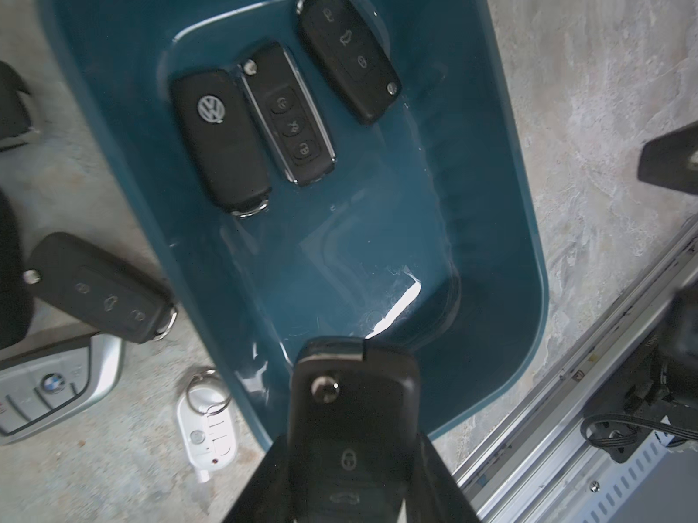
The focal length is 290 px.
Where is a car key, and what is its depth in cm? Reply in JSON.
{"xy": [81, 278], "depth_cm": 14.4}
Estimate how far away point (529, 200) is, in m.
0.154
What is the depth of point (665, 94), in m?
0.247
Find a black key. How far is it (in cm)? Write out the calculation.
Position in the image: (217, 127)
Endpoints: (191, 155), (256, 132)
Apparent size = √((256 - 191)² + (155 - 132)²) = 69 px
Physical size ≈ 3.3 cm
Distance = focal length · physical size / apparent size = 290 · 3.3 / 69 = 13.9 cm
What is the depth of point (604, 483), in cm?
28.4
